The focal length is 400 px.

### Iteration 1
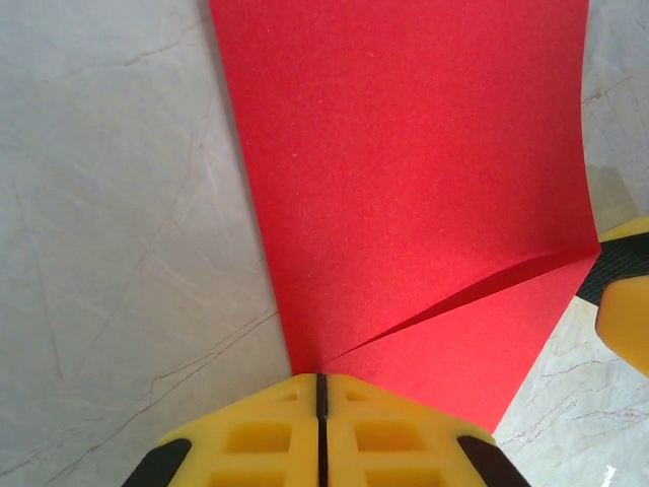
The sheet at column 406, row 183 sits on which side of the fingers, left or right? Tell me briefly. For the sheet at column 406, row 183, it's right.
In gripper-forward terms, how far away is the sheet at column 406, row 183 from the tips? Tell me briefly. I'd say 19 millimeters.
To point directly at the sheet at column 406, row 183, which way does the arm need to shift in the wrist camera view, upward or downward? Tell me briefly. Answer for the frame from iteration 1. Up, in the image.

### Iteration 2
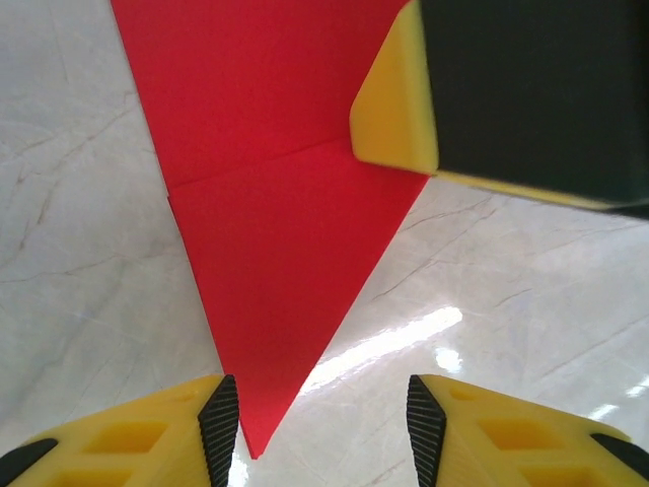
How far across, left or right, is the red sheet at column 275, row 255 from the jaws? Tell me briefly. Estimate: 15 millimeters left.
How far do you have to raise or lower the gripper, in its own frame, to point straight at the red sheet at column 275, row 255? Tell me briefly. Offset is 11 millimeters up.
